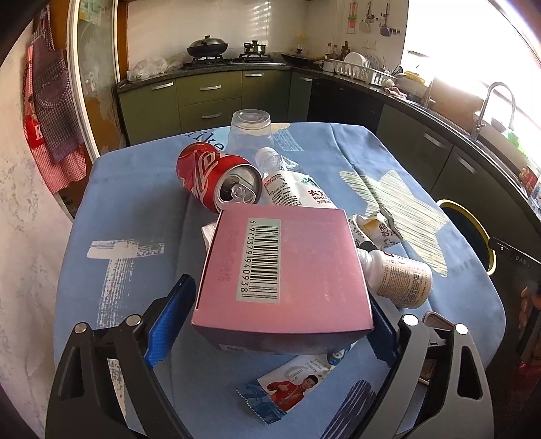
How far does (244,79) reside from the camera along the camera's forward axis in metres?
1.200

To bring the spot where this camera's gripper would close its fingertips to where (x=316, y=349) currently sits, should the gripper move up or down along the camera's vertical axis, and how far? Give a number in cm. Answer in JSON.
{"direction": "down", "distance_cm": 3.2}

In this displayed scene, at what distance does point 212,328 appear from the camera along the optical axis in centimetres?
7.2

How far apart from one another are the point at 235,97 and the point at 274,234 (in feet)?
4.896

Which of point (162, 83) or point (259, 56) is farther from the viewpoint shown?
point (259, 56)

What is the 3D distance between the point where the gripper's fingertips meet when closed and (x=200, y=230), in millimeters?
119

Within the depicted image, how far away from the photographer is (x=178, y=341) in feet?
0.454

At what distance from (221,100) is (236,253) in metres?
1.478

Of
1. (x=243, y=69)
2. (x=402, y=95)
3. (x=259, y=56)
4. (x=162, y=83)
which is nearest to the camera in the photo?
(x=402, y=95)

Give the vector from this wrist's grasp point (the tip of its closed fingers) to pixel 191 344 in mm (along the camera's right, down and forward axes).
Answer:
(-62, 64, 8)

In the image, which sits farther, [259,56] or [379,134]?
[259,56]

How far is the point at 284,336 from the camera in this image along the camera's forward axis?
0.244 feet

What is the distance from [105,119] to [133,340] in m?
1.220

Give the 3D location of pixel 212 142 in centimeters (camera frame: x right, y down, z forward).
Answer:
(-9.8, -14.1, 33.9)

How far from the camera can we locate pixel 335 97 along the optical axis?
40.16 inches

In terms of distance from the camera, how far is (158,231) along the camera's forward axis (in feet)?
0.708

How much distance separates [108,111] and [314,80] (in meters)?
1.281

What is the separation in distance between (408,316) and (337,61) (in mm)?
1641

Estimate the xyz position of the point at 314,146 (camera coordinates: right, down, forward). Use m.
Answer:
(0.088, -0.144, 0.369)

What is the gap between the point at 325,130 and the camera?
0.396 m

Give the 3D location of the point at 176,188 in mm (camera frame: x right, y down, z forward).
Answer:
(-127, -47, 266)

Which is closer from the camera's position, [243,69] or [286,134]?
[286,134]

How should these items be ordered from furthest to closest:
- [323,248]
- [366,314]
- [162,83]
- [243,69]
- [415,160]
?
[243,69] > [162,83] > [415,160] > [323,248] > [366,314]

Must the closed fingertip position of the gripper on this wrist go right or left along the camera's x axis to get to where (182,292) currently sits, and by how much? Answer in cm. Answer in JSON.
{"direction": "left", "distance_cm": 4.2}

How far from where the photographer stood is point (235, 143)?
0.281 metres

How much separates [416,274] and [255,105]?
156.1 centimetres

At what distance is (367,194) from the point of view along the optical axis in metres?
0.282
